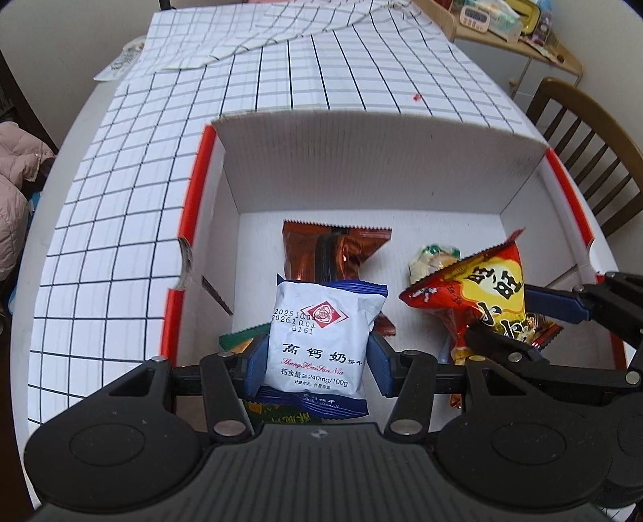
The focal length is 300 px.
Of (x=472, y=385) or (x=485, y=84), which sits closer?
(x=472, y=385)

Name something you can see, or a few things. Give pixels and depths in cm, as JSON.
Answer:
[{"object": "brown wrapper", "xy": [333, 252], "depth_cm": 20.2}, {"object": "white biscuit packet", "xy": [321, 333], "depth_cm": 14.7}, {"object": "checked tablecloth", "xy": [120, 200], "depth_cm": 28.5}, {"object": "white box", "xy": [361, 172], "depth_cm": 23.4}]

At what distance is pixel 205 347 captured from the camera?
16.5cm

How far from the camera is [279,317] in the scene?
5.98 inches

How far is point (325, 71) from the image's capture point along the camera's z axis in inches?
15.58

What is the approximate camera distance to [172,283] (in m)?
0.245

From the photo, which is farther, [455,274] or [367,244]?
[367,244]

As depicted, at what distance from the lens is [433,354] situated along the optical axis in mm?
224

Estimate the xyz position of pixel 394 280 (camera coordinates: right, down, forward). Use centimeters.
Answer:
(6.5, 1.1, 25.0)

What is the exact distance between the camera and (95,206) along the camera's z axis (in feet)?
0.922

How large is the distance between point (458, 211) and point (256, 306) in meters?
0.218

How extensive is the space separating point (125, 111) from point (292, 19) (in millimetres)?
407

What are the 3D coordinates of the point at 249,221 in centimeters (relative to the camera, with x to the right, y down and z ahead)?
(-6.3, -4.3, 27.1)

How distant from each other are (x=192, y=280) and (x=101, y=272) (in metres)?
0.183

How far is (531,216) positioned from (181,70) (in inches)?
21.86

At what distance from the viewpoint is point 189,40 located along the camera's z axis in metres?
0.456

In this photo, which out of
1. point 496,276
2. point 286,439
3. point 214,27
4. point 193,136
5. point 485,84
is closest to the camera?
point 286,439

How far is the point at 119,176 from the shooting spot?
301 millimetres
